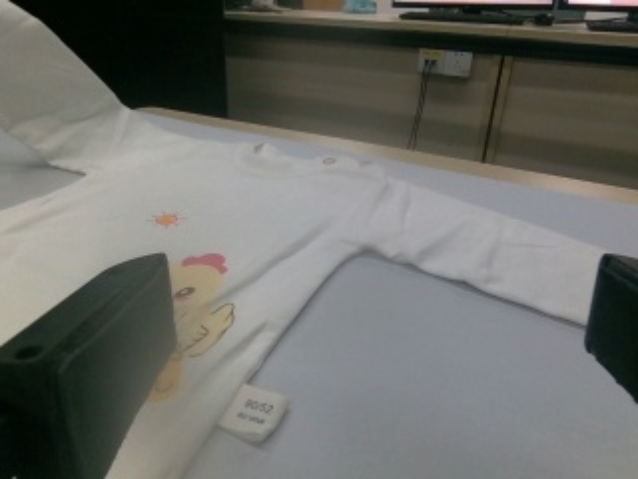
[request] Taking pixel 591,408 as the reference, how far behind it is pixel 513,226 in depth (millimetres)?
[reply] 140
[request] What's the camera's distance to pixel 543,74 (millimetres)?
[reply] 1296
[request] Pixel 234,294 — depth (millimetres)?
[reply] 257
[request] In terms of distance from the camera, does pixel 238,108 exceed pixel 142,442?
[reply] yes
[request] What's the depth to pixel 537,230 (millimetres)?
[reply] 320
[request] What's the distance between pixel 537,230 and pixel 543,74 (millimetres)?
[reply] 1218
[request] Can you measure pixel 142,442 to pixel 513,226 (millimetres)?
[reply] 280
